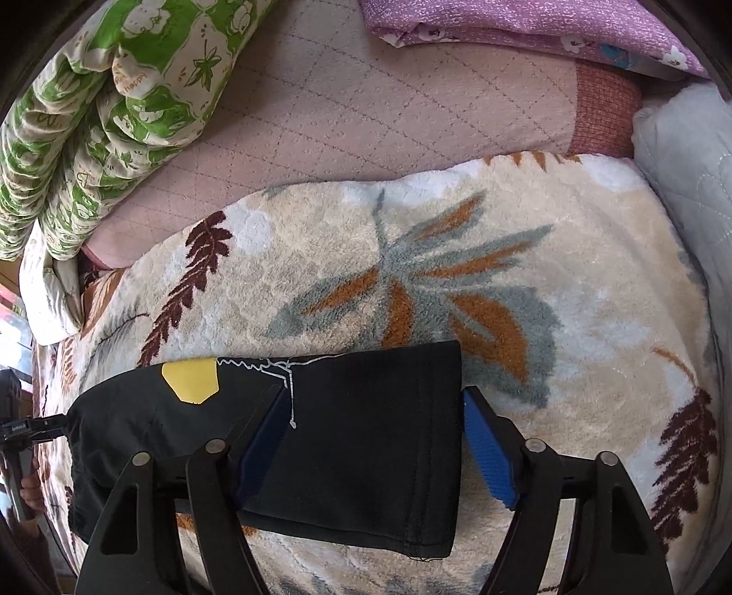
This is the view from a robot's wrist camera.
Where in the image can you see a leaf-print fleece blanket? If something is missing from the image, reply null.
(572, 256)
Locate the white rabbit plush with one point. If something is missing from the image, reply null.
null
